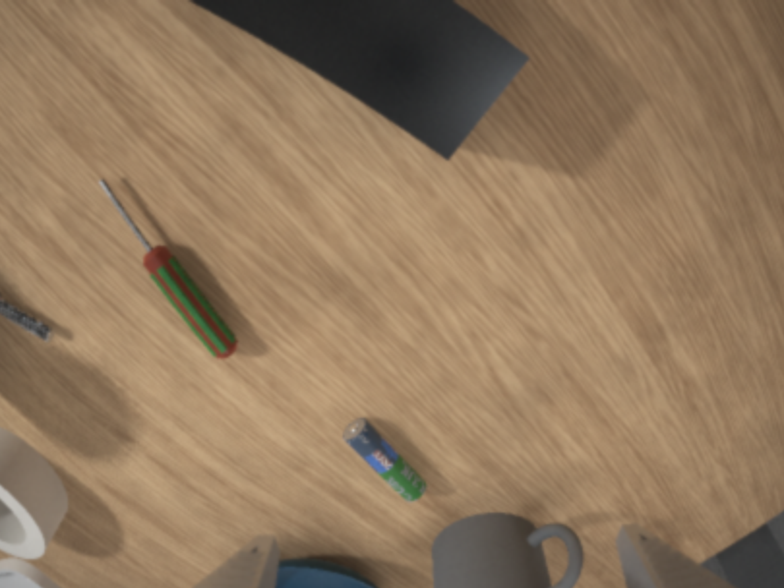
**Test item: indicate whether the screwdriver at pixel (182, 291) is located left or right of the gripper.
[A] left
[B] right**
[A] left

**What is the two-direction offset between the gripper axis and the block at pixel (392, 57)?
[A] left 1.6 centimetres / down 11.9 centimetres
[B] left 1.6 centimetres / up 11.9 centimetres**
[B] left 1.6 centimetres / up 11.9 centimetres

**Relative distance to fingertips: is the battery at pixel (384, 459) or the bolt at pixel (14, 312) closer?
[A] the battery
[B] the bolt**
[A] the battery

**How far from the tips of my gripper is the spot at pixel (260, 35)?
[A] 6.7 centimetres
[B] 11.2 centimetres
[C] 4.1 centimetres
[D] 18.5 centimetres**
[D] 18.5 centimetres

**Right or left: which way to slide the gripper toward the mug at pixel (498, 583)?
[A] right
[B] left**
[A] right

